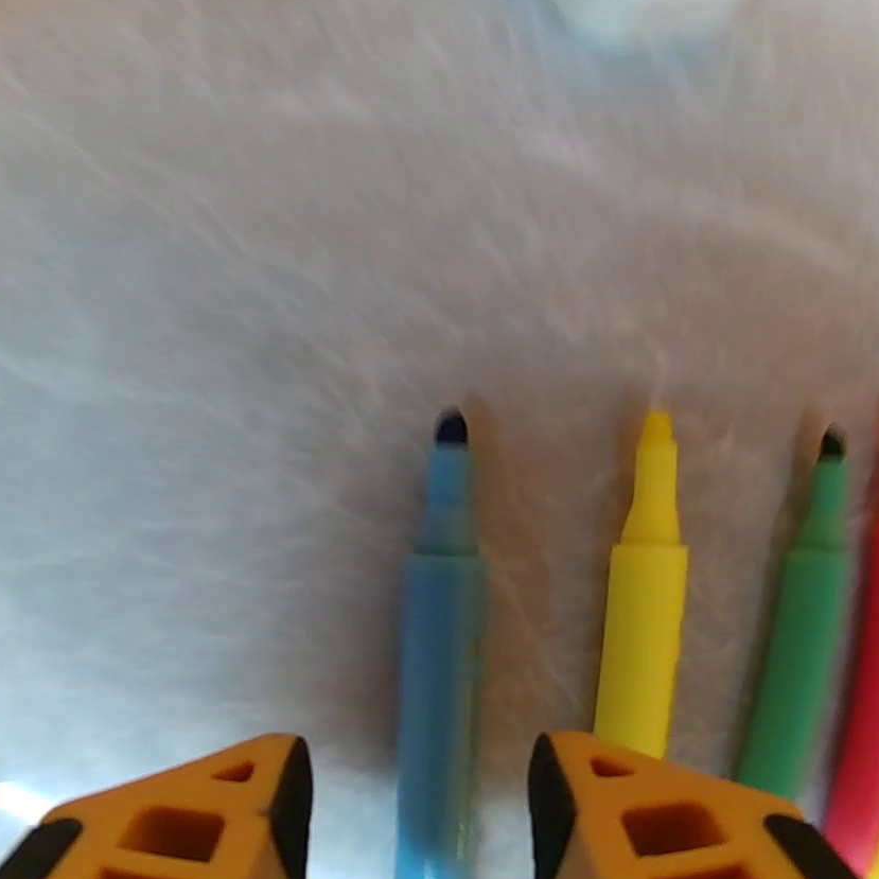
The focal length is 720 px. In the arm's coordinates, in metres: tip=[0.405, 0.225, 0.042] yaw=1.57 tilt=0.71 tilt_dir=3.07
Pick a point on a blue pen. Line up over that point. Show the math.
Blue pen: pixel (443, 634)
Spot straight below the gripper: (405, 705)
Gap right in the picture: about 0.006 m
Gap up in the picture: about 0.013 m
Picture right, in the arm's axes = (cos(yaw), sin(yaw)) = (cos(1.57), sin(1.57)) = (0.001, 1.000)
Picture up, in the arm's axes = (-sin(yaw), cos(yaw)) = (-1.000, 0.001)
Move = gap right * picture right + gap up * picture up = 0.006 * (0.001, 1.000) + 0.013 * (-1.000, 0.001) = (-0.013, 0.006) m
Goal = tip + move = (0.405, 0.225) + (-0.013, 0.006) = (0.392, 0.231) m
Distance to move = sqrt((-0.013)^2 + 0.006^2) = 0.014 m
Lined up already (within 0.02 m)? 0.014 < 0.02, so yes
